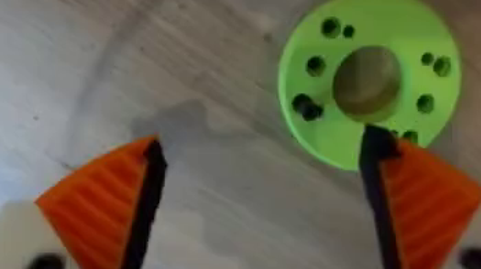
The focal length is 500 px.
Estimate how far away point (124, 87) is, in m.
0.264
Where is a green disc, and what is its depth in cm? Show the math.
Pixel: (371, 18)
Endpoints: (280, 106), (456, 45)
Apparent size = sqrt((456 - 280)**2 + (106 - 45)**2) = 186 px
Physical size ~ 9.0 cm
Distance from the camera = focal length * physical size / apparent size = 500 * 9.0 / 186 = 24.2 cm
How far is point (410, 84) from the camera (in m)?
0.248
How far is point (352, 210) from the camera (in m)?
0.283
